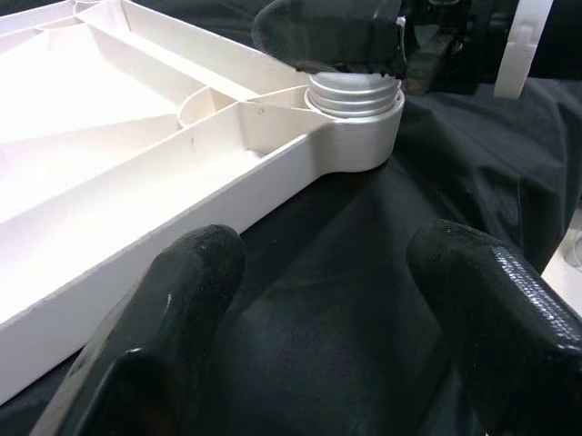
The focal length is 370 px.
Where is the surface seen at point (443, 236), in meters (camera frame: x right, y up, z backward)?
(0.034, -0.005, -0.085)

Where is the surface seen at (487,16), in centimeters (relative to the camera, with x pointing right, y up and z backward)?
(6.5, 6.7, -12.5)

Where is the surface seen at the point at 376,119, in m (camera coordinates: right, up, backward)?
(0.038, 0.045, -0.173)

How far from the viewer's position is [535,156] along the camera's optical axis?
21.5 centimetres

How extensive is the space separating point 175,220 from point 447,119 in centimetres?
18.1

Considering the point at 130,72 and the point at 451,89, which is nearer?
the point at 451,89

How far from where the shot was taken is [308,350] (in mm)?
135

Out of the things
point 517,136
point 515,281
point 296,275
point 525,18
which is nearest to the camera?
point 515,281

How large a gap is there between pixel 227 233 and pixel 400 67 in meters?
0.096

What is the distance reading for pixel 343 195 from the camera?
18.9 cm

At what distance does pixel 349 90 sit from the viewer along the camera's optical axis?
0.162 metres

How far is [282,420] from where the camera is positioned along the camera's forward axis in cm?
12.0

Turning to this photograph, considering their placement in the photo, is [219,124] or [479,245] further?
[219,124]

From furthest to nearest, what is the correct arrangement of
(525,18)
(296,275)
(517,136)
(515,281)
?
1. (517,136)
2. (296,275)
3. (525,18)
4. (515,281)

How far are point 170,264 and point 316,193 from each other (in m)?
0.125

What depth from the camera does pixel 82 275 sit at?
11.3 cm

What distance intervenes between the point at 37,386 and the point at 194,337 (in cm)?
9.6

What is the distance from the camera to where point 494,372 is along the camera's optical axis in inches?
2.56

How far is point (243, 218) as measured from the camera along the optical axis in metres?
0.166

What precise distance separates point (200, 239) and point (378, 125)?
0.122 meters

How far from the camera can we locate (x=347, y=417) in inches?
4.70

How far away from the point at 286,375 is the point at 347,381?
0.021m

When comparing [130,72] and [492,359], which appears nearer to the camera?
[492,359]
